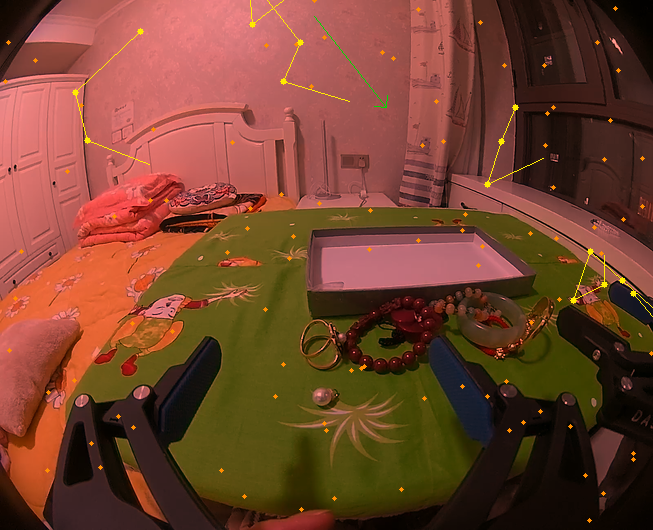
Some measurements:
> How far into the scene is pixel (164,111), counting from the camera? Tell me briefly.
Looking through the camera, pixel (164,111) is about 1.229 m away.
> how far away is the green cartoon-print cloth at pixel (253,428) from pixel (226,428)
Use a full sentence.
From pixel (226,428) to the green cartoon-print cloth at pixel (253,428) it is 0.021 m.
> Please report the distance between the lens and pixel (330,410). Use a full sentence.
In this image, the depth of pixel (330,410) is roughly 0.160 m.
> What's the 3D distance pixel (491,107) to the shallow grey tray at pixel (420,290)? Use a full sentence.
Measured point to point, pixel (491,107) and the shallow grey tray at pixel (420,290) are 1.190 m apart.
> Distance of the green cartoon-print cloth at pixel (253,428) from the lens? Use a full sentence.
The green cartoon-print cloth at pixel (253,428) is at a depth of 0.146 m.
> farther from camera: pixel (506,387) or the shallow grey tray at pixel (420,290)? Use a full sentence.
Between pixel (506,387) and the shallow grey tray at pixel (420,290), the more distant from the lens is the shallow grey tray at pixel (420,290).
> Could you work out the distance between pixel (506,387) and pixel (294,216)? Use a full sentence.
The vector from pixel (506,387) to pixel (294,216) has a length of 0.551 m.
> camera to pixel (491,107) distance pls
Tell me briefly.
Pixel (491,107) has a depth from the camera of 0.808 m.
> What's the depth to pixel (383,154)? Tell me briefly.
In camera coordinates, pixel (383,154) has a depth of 1.412 m.
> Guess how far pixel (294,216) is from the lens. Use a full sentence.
From the viewpoint of this photo, pixel (294,216) is 0.572 m away.
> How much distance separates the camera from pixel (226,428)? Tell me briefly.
Pixel (226,428) has a depth from the camera of 0.144 m.
